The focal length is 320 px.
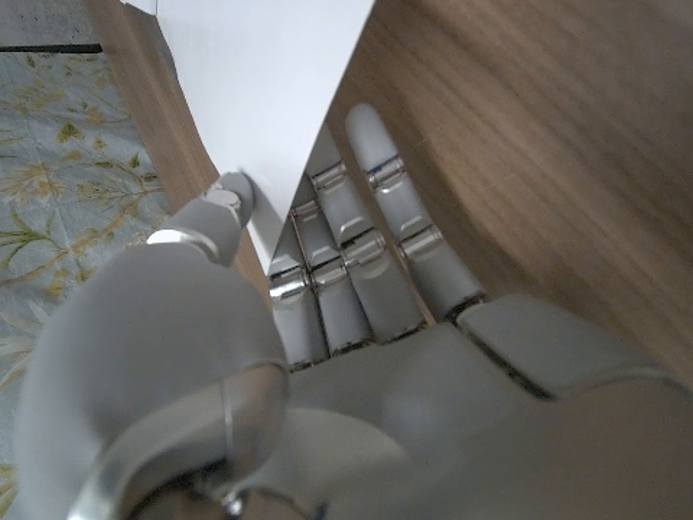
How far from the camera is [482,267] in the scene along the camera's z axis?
0.165 metres

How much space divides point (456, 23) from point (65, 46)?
39.25 inches

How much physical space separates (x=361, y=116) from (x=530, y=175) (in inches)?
2.83

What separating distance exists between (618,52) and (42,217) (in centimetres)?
69.6

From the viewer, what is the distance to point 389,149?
0.128m

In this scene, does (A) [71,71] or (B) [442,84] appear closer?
(B) [442,84]

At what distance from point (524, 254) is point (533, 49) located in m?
0.073

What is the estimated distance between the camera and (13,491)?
290 mm

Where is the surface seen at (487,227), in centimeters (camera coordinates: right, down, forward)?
(6.4, -1.4, 15.8)

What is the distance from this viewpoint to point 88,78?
69.8 centimetres

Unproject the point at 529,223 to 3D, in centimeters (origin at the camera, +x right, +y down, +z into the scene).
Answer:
(7.6, -1.4, 14.5)

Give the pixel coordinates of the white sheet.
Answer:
[277,88]

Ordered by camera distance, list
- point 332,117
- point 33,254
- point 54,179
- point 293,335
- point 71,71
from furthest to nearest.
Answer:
point 71,71
point 54,179
point 33,254
point 332,117
point 293,335

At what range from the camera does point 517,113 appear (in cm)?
13.7

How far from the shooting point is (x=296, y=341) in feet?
0.348

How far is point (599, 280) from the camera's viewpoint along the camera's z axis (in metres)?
0.132

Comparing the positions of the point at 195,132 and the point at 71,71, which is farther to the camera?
the point at 71,71

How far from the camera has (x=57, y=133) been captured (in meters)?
0.584
